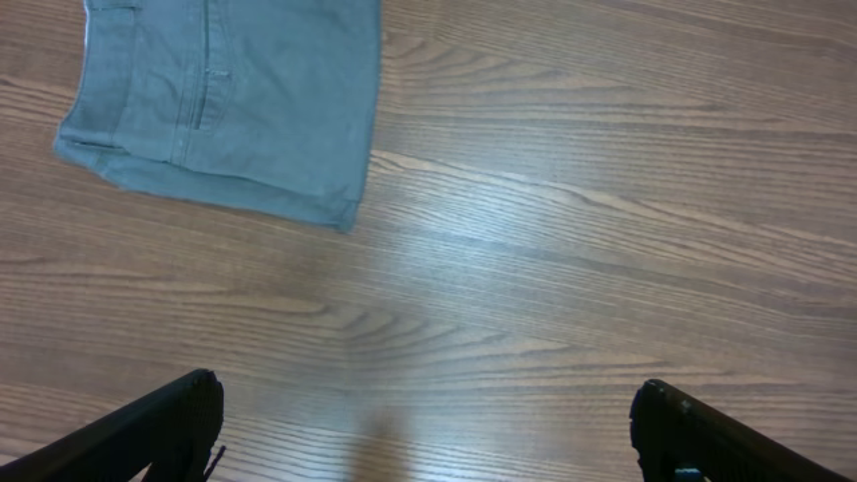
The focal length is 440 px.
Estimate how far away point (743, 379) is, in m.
0.465
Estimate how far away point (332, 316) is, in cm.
43.2
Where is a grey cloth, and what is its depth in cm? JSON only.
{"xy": [221, 115], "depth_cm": 40.3}
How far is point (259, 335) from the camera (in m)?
0.425
